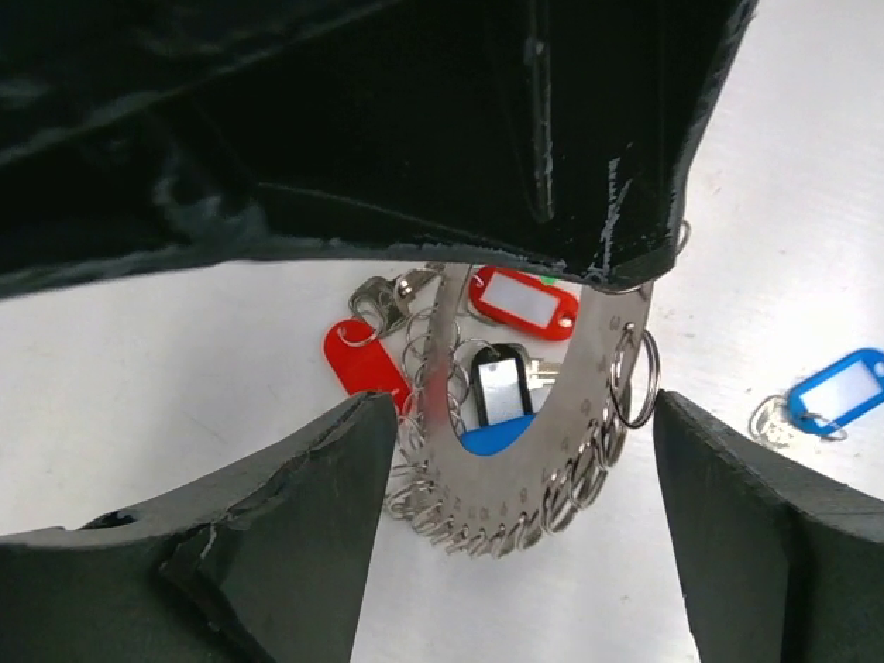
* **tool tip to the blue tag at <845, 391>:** 16.2 centimetres
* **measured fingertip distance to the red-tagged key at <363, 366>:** 13.6 centimetres
